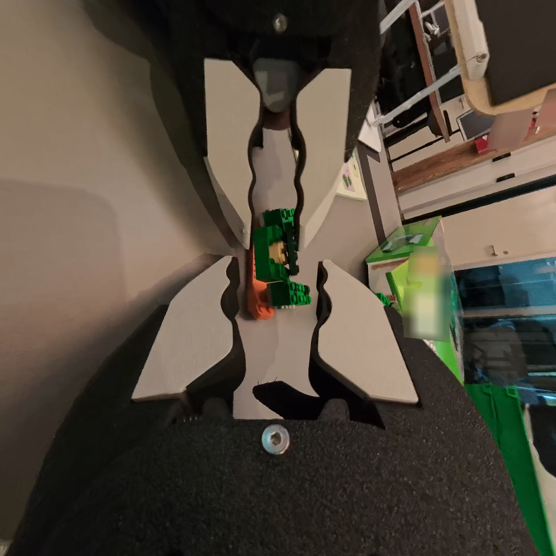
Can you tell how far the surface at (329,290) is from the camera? Around 0.100 meters
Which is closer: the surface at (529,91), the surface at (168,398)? The surface at (168,398)
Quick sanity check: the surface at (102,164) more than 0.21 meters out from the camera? No
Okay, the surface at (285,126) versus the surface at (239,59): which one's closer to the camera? The surface at (239,59)
